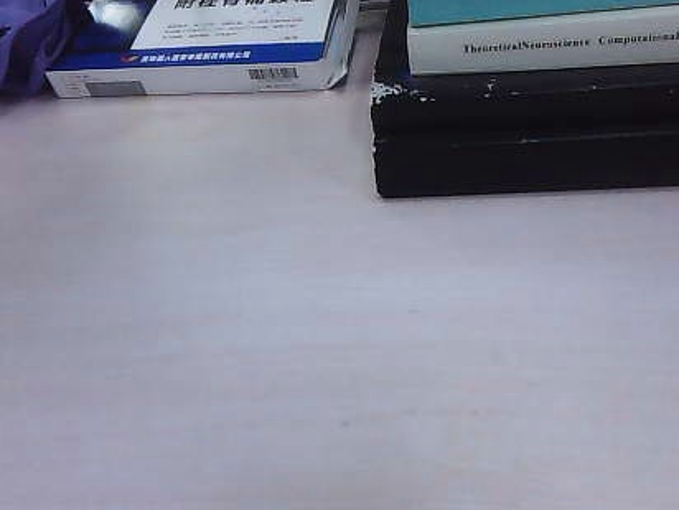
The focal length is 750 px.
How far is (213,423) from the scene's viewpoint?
10.74 inches

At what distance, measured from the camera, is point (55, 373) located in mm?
306

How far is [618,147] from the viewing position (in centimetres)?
34.1

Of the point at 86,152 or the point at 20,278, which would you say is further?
the point at 86,152

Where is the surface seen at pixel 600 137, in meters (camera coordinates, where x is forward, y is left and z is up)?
(0.340, -0.121, 0.054)

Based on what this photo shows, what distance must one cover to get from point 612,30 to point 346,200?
0.490ft

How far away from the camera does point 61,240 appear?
384 millimetres

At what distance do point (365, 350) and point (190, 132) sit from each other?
0.737ft

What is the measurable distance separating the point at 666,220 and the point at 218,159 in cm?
24.0

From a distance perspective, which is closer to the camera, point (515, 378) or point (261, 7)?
point (515, 378)

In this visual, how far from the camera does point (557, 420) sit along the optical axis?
0.819 feet

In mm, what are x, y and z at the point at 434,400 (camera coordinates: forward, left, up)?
(265, -34, -52)

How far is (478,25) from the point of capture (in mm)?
350

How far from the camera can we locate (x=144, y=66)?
0.50 m

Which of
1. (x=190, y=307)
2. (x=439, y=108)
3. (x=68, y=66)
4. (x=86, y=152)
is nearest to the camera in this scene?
(x=190, y=307)

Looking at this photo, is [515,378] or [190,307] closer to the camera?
[515,378]

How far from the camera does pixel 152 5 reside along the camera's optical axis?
544mm

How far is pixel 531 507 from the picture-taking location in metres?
0.23

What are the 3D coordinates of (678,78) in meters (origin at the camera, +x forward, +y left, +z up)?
(0.331, -0.154, 0.080)

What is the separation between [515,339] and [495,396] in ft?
0.10

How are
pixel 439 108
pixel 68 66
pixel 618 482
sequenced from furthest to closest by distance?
pixel 68 66 → pixel 439 108 → pixel 618 482

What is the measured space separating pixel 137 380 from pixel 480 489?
0.457ft

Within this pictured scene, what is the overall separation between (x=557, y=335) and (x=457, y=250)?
0.225 feet
